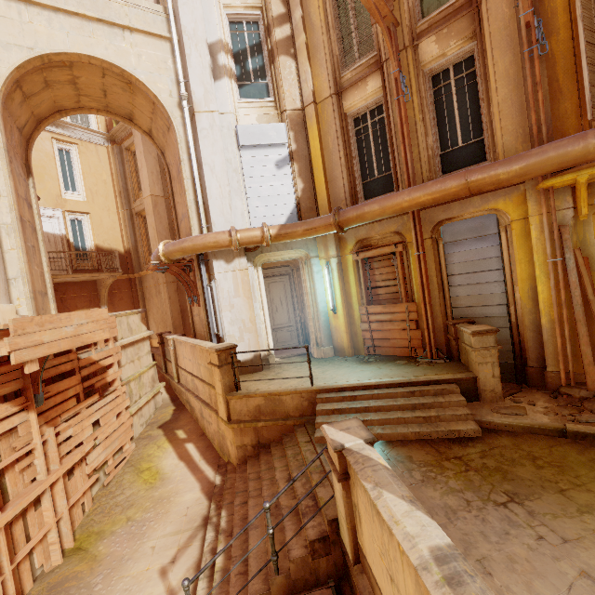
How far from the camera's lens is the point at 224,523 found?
5727mm

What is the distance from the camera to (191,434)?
31.6 ft

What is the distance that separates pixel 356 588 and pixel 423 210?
7413 millimetres

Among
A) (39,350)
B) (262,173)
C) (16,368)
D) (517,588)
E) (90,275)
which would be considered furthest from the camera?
(90,275)

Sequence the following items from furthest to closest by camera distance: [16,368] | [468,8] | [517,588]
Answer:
1. [468,8]
2. [16,368]
3. [517,588]

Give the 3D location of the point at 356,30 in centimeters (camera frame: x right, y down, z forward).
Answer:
(170, -771, 859)

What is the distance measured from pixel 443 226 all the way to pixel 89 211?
1827cm

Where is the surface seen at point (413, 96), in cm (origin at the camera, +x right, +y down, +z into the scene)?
(291, -506, 748)

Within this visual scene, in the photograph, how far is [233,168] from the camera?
909 centimetres

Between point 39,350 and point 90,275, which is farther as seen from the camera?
point 90,275

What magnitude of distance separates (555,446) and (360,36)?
10849 millimetres

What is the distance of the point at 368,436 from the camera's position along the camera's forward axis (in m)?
3.55

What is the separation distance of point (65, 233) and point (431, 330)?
1798 centimetres

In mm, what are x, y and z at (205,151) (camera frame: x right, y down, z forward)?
(-2720, -4349, 8836)

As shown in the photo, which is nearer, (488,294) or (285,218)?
(488,294)

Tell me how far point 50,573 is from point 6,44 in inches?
454

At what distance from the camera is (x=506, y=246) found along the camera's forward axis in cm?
670

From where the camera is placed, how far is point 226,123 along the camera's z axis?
29.7 ft

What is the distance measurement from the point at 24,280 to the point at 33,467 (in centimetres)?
421

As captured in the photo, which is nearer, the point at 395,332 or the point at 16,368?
the point at 16,368

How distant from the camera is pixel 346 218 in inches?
307

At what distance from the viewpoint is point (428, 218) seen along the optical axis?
7.54m

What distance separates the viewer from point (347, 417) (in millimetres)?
6090
